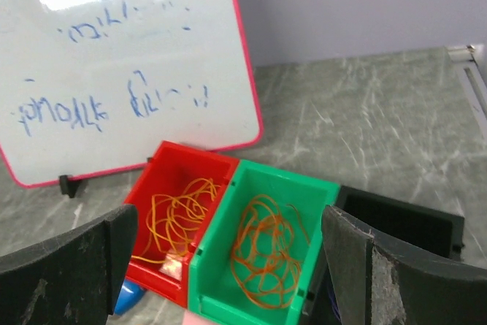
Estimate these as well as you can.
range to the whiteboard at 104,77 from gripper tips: 38.0 centimeters
